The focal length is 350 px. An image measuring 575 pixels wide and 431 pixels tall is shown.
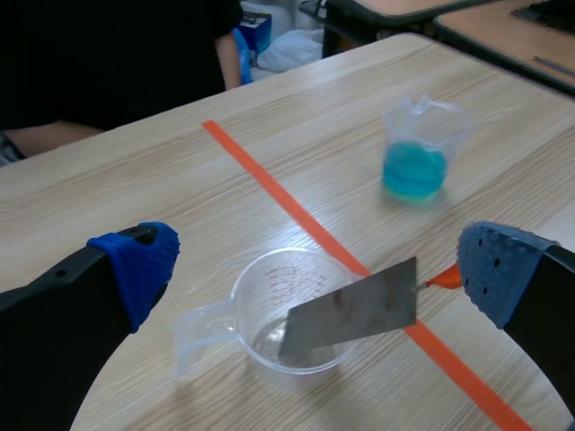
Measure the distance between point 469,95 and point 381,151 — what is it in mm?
240

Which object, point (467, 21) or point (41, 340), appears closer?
point (41, 340)

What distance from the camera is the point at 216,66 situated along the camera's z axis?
0.739m

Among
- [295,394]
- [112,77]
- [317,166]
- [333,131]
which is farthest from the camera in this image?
[112,77]

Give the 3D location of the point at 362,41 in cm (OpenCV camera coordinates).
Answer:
(23.8, -60.2, 116.4)

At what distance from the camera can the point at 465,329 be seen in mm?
326

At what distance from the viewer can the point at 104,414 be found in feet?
0.900

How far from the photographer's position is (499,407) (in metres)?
0.282

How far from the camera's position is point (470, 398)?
28.6cm

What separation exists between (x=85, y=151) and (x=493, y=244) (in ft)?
1.750

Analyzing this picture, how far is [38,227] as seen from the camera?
1.307 feet

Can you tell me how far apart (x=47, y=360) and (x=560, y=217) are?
51.3cm

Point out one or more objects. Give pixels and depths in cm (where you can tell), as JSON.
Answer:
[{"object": "grey metal strip", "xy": [352, 309], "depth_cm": 23.2}, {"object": "strip beaker", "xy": [285, 309]}]

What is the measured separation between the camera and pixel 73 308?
72 millimetres

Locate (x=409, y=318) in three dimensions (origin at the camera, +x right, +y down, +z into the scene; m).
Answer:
(0.063, 0.051, 0.188)

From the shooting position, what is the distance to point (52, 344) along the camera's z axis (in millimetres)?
68

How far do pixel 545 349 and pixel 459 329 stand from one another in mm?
273

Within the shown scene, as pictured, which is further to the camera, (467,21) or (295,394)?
(467,21)
